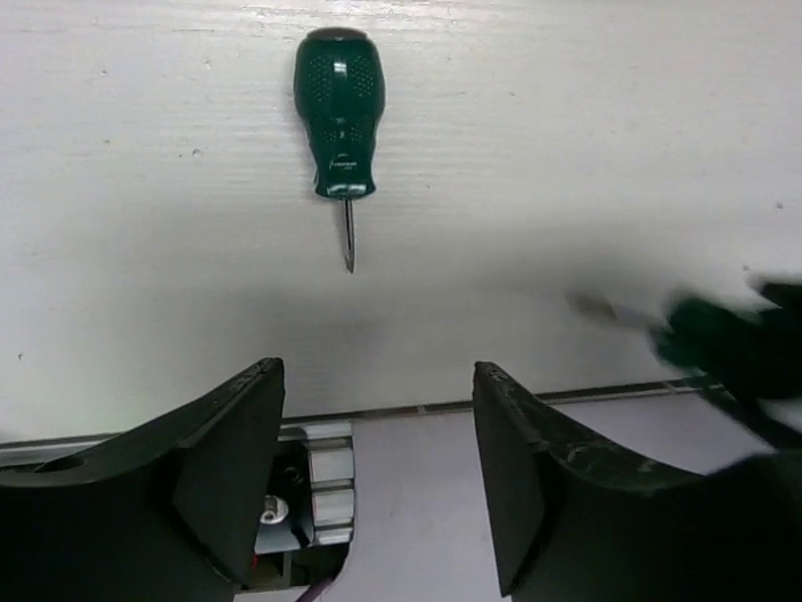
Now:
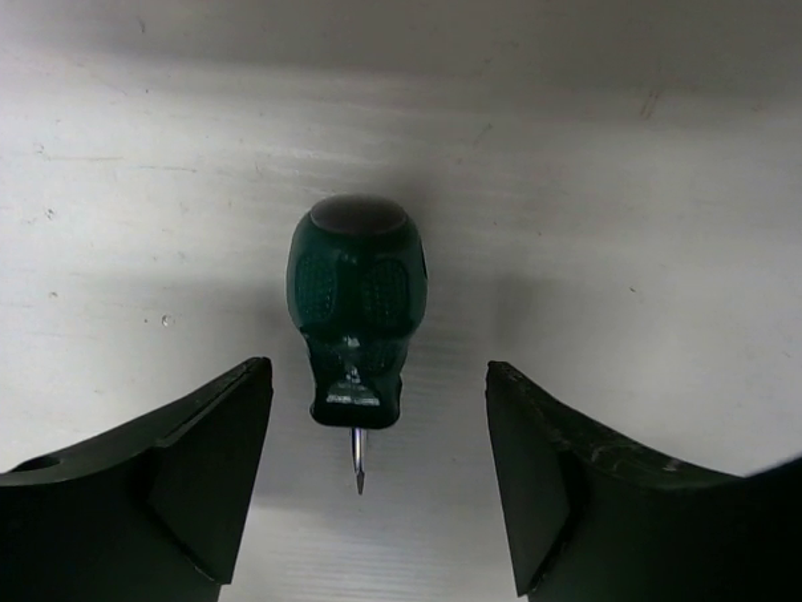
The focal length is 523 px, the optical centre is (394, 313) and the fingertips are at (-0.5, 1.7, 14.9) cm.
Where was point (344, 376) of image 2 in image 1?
[336, 152]
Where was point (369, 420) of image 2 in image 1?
[356, 187]
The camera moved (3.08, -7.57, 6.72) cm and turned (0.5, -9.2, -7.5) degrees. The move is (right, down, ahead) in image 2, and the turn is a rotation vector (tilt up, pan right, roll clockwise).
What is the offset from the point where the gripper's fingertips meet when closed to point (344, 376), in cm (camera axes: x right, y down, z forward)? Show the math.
Same point in image 1: (336, 152)
Lens distortion: small
Corrected for the turn = (336, 152) rotated by (-0.5, 9.2, 7.5) degrees = (441, 157)
Shift in y = 157 - 376 = -219 px
Pixels from centre = 157 - 313 = -156 px
Depth = (focal length · move down - pixels from centre · move ahead) / shift = (523 · (-7.57) - (-156) · 6.72) / (-219) = (-3959.11 - (-1048.32)) / (-219) = -2910.79 / (-219) = 13.3 cm
Right of the camera = (x - centre x) · depth / focal length = (344 - 394) · 13.3 / 523 = -1.3 cm
Down from the camera = (y - centre y) · depth / focal length = (376 - 313) · 13.3 / 523 = 1.6 cm
Offset = (right, down, depth) - fingertips = (-1.3, 1.6, 13.3) - (-0.5, 1.7, 14.9) = (-0.8, -0.1, -1.6) cm
Would closing now pinch that exact spot? maybe
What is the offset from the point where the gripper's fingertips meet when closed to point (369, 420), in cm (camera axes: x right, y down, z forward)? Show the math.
Same point in image 1: (356, 187)
Lens distortion: small
Corrected for the turn = (356, 187) rotated by (-0.5, 9.2, 7.5) degrees = (456, 193)
Shift in y = 193 - 420 = -227 px
Pixels from centre = 193 - 313 = -120 px
Depth = (focal length · move down - pixels from centre · move ahead) / shift = (523 · (-7.57) - (-120) · 6.72) / (-227) = (-3959.11 - (-806.4)) / (-227) = -3152.71 / (-227) = 13.9 cm
Right of the camera = (x - centre x) · depth / focal length = (369 - 394) · 13.9 / 523 = -0.7 cm
Down from the camera = (y - centre y) · depth / focal length = (420 - 313) · 13.9 / 523 = 2.8 cm
Offset = (right, down, depth) - fingertips = (-0.7, 2.8, 13.9) - (-0.5, 1.7, 14.9) = (-0.2, 1.1, -1.0) cm
Would closing now pinch that exact spot? yes
